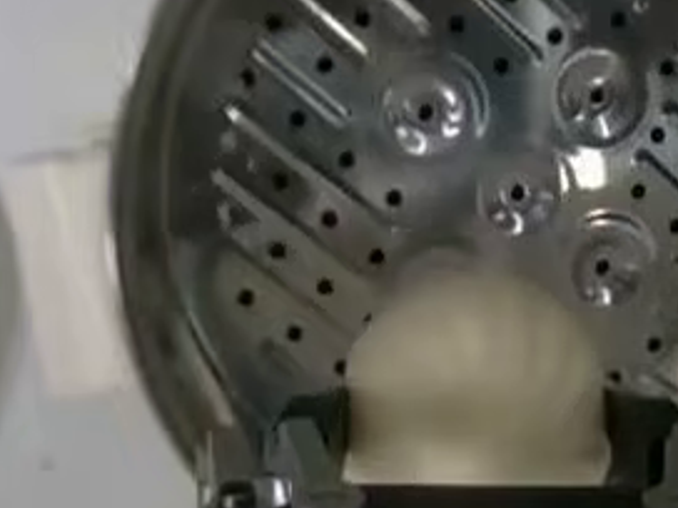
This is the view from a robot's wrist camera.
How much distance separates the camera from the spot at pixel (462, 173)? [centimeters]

32.7 centimeters

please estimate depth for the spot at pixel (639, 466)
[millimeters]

196 millimeters

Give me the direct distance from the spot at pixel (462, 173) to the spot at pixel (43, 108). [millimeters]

238 millimeters

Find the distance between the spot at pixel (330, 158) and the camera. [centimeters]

32.2 centimeters

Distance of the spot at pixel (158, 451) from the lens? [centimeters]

49.8 centimeters

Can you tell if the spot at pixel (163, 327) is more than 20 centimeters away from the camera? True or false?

True

